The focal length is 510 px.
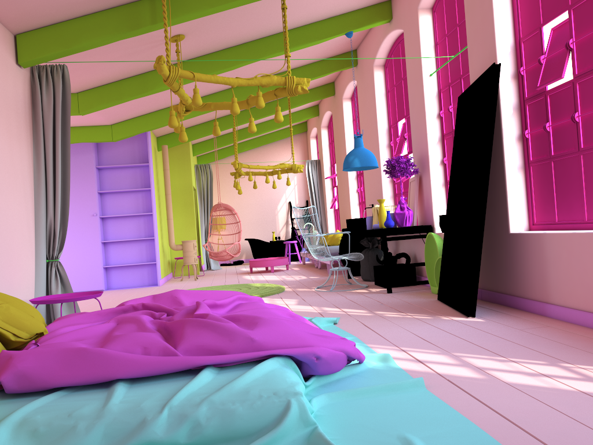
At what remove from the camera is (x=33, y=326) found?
300cm

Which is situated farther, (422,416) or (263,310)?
(263,310)

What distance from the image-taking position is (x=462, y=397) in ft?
8.25

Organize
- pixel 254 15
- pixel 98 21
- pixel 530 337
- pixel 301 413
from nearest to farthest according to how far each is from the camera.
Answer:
pixel 301 413 → pixel 530 337 → pixel 98 21 → pixel 254 15

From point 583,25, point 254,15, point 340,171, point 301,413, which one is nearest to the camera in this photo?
point 301,413

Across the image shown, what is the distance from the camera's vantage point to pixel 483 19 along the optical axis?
4979 mm

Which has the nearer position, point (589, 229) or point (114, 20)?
point (589, 229)

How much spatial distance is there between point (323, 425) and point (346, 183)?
9024mm

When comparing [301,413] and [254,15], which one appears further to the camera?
[254,15]

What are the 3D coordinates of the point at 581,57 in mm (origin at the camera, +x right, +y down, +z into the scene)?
(2219, -1330, 4003)

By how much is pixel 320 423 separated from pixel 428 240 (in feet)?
14.0

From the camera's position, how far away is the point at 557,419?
2.16 meters

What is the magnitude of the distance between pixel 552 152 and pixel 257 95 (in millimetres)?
2866

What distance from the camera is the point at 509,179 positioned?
481cm

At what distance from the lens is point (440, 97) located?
6562mm

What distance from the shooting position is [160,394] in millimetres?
2219

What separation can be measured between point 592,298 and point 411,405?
2.11 m

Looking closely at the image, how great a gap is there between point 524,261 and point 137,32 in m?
4.29

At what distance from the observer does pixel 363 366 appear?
10.3ft

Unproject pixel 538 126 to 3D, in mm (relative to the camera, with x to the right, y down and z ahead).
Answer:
(2168, -913, 4606)

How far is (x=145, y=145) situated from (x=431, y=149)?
5.81 meters

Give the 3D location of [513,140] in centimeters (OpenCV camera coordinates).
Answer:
(203, -82, 482)

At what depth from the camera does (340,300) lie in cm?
614
